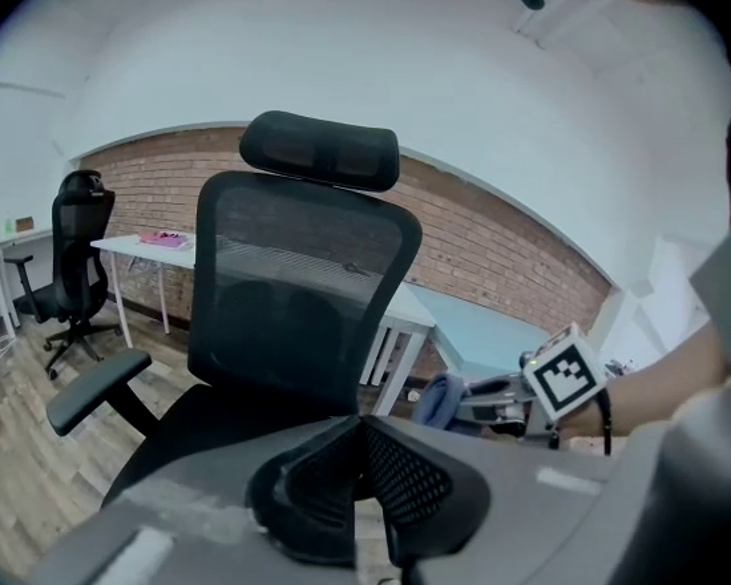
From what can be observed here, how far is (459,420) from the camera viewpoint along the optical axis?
220 mm

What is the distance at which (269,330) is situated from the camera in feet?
1.351

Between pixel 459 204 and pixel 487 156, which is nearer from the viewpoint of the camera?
pixel 487 156

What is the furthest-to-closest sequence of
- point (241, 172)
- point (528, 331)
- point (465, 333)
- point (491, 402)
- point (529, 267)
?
point (529, 267) > point (528, 331) > point (465, 333) > point (241, 172) > point (491, 402)

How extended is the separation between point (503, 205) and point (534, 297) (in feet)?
2.321

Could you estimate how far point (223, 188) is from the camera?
1.285 ft

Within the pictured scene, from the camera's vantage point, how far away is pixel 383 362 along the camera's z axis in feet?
4.168

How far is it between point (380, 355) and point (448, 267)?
27.46 inches

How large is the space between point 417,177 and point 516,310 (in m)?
1.117

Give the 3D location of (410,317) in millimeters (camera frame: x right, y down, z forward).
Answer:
(139, 75, 615)

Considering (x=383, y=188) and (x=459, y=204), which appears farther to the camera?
(x=459, y=204)

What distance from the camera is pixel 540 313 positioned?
1284mm

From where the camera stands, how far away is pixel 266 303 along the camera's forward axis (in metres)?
0.410

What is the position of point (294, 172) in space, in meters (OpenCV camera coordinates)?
(-0.156, -0.275, 0.412)

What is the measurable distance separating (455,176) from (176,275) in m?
1.933

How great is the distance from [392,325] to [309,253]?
34.8 cm

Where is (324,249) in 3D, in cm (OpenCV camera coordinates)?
(-8.5, -9.3, 42.0)

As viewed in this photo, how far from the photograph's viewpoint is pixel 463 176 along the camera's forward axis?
3.175 ft

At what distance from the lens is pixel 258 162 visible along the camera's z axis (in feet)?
1.283

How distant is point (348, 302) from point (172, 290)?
1599mm

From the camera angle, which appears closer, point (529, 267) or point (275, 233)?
point (275, 233)

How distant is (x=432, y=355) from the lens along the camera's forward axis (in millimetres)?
1360

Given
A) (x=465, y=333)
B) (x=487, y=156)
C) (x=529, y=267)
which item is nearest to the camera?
(x=465, y=333)
